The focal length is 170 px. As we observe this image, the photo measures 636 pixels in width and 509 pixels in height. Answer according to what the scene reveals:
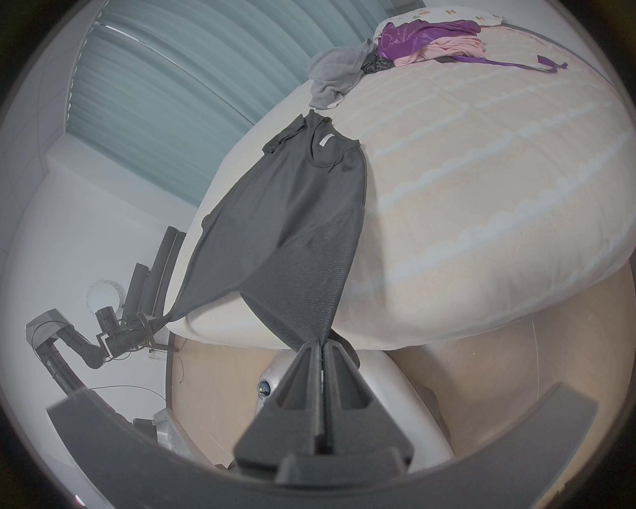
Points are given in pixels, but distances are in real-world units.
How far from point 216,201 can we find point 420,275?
0.792 metres

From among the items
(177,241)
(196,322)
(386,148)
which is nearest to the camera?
(386,148)

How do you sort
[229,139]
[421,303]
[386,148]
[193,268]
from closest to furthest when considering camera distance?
[421,303], [386,148], [193,268], [229,139]

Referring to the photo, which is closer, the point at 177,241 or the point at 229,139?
the point at 229,139

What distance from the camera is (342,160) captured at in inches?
9.12

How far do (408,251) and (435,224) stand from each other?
0.034m

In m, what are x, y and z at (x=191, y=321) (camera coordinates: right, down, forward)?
(-0.347, 0.188, 0.389)

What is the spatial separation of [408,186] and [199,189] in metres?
2.638

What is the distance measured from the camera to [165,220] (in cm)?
184.9

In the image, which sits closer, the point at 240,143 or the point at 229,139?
the point at 240,143

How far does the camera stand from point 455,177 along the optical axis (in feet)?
0.420

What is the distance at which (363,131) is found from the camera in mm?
239

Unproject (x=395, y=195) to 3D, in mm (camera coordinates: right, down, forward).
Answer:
(82, -61, 164)

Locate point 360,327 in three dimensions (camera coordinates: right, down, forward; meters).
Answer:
(0.040, 0.067, 0.147)

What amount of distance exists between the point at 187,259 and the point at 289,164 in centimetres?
63.3

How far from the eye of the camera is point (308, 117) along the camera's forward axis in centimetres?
35.5

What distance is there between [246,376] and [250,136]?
4.732 feet

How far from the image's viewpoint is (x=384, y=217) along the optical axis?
16.4 centimetres

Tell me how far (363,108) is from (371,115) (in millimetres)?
49

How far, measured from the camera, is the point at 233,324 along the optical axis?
0.259 metres

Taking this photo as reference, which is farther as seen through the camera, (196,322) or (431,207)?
(196,322)

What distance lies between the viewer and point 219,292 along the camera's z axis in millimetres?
298

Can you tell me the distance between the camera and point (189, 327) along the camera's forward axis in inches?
15.94
